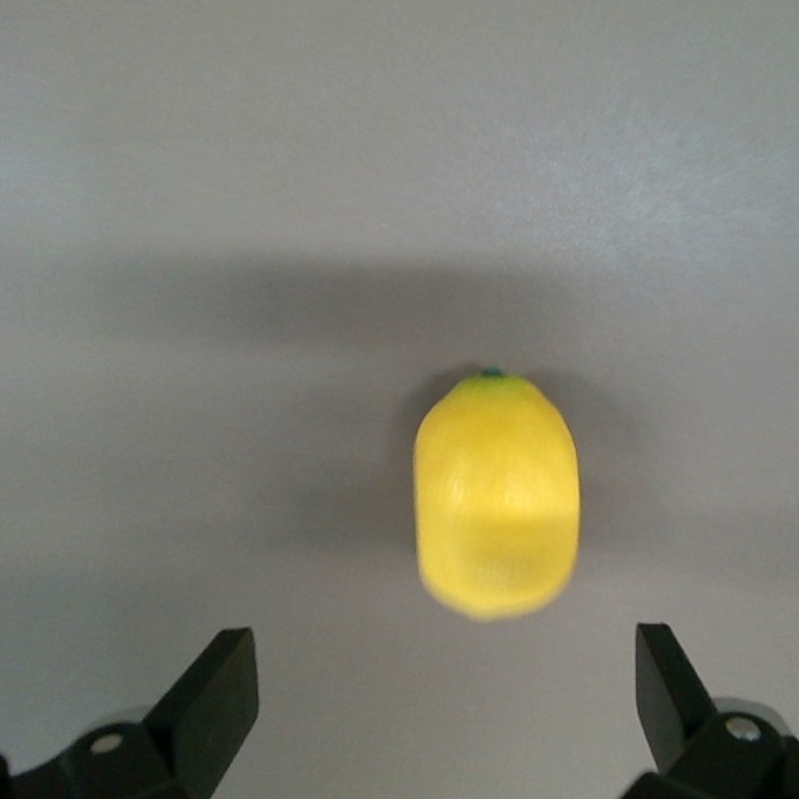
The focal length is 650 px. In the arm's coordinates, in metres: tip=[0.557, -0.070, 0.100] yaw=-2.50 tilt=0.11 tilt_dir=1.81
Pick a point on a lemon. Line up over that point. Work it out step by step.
Lemon: at (496, 486)
Where the gripper would land: (460, 551)
Error right in the image ≈ 0.012 m
Error up in the image ≈ 0.022 m
Image right, in the arm's axes = (cos(yaw), sin(yaw)) = (cos(-2.50), sin(-2.50)) = (-0.801, -0.598)
Image up, in the arm's axes = (-sin(yaw), cos(yaw)) = (0.598, -0.801)
Move = error right * image right + error up * image up = 0.012 * (-0.801, -0.598) + 0.022 * (0.598, -0.801) = (0.004, -0.025) m
New position = tip + move = (0.557, -0.070) + (0.004, -0.025) = (0.561, -0.095) m
Distance to move = sqrt(0.004^2 + (-0.025)^2) = 0.025 m
Lined up already (within 0.02 m)? 0.025 >= 0.02, so no
